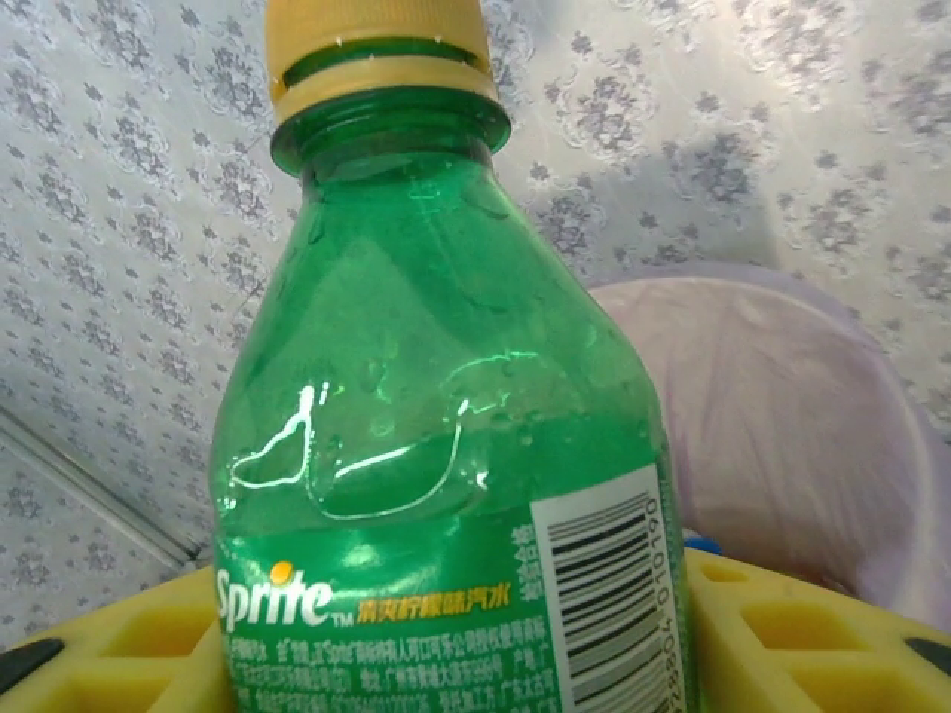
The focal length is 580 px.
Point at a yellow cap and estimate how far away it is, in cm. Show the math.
Pixel: (305, 28)
Edge pixels: (267, 62), (486, 39)
Size in the image = sqrt((486 - 267)**2 + (62 - 39)**2) = 220 px
Actual size ~ 3.0 cm
Distance from the camera = focal length * actual size / size in the image = 580 * 3.0 / 220 = 7.9 cm
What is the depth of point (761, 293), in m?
0.27
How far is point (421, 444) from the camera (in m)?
0.06
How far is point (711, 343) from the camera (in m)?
0.31
